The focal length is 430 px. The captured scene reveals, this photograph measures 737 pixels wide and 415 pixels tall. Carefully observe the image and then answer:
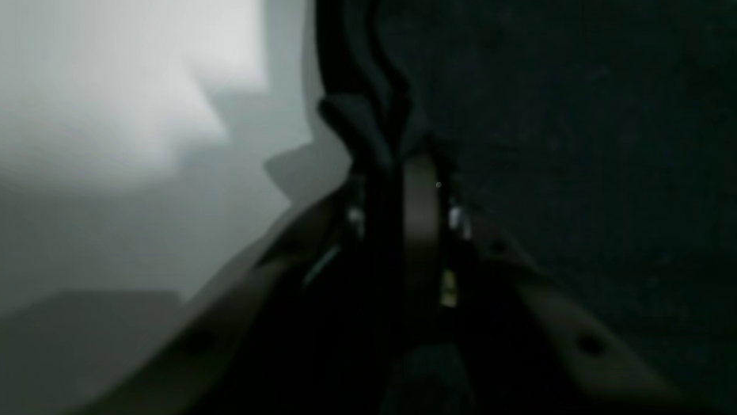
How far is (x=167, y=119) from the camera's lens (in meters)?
0.13

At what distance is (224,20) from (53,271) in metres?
0.09

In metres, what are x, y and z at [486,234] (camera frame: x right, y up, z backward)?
(0.025, -0.006, -0.088)

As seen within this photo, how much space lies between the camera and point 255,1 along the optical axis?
0.13 metres

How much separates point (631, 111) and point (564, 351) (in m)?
0.11

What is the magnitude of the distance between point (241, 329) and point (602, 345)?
0.174 feet

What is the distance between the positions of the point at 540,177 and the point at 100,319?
0.14m

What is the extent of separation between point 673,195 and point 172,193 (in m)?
0.16

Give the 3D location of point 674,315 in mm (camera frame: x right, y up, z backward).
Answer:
(98, -35, -133)

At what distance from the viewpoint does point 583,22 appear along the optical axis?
0.13 metres

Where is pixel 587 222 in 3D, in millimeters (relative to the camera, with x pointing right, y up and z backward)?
(69, -5, -131)

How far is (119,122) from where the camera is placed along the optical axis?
0.13 m

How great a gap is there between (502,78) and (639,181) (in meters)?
0.06

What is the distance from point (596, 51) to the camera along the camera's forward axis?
134 millimetres

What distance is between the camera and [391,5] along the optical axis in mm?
121

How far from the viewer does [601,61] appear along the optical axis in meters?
0.13

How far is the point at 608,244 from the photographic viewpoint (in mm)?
131

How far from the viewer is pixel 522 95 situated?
0.13 m
